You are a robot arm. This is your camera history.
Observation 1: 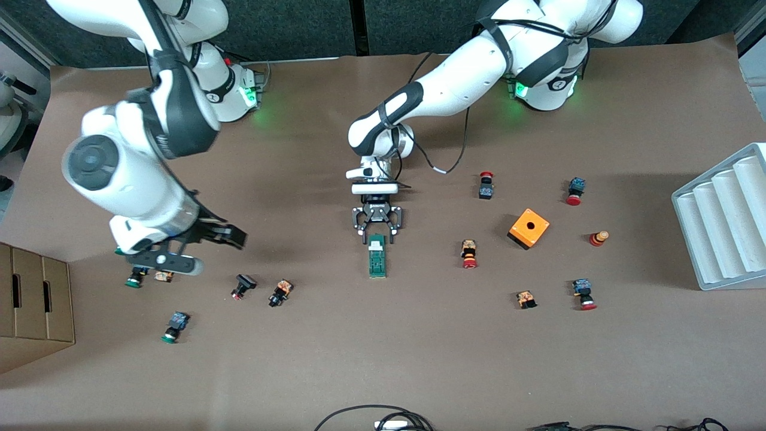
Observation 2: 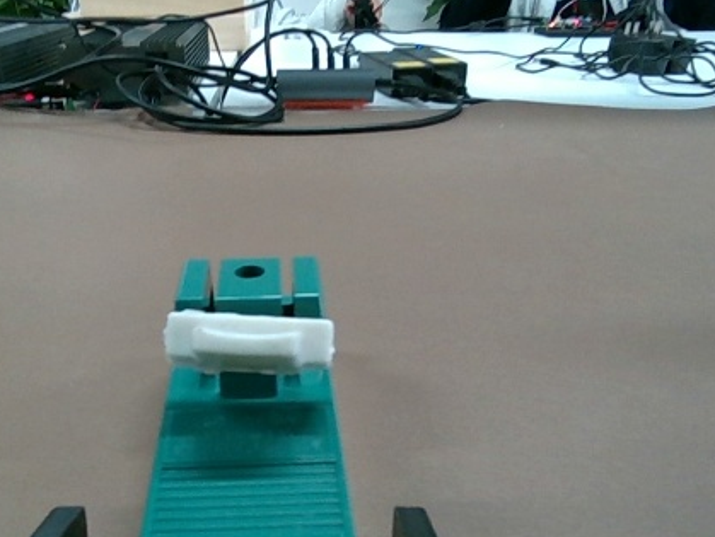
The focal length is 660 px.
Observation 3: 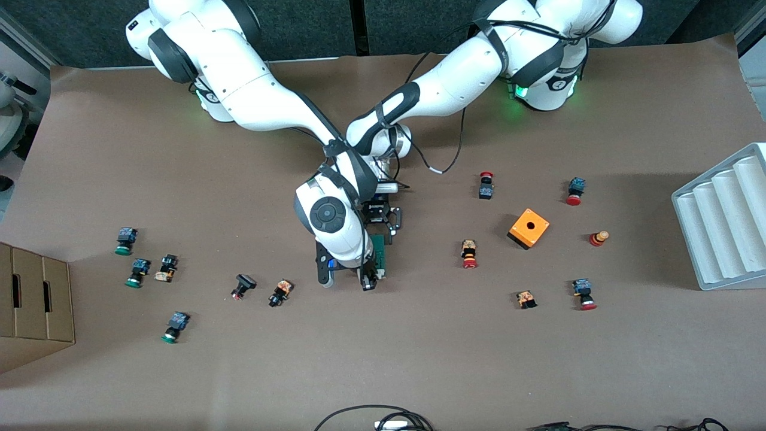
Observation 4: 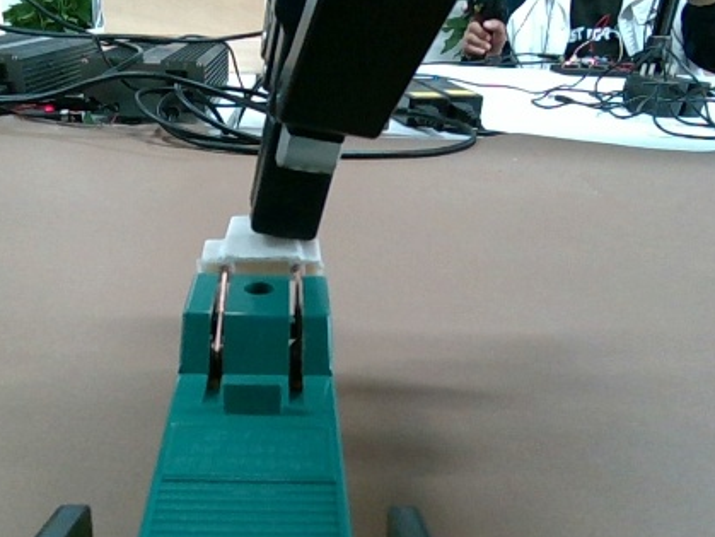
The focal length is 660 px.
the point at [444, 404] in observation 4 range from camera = 0.228 metres.
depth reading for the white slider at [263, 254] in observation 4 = 0.204 metres.
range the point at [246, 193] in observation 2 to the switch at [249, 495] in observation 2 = 0.282 metres.
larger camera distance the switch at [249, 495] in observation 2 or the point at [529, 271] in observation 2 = The point at [529, 271] in observation 2.
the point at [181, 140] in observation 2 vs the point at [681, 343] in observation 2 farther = The point at [181, 140] in observation 2.
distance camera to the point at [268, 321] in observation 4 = 0.176 metres.
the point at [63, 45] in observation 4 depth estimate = 0.690 metres.
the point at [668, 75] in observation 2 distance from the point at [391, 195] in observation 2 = 0.581 metres.
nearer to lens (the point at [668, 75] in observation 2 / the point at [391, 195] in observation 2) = The point at [391, 195] in observation 2.
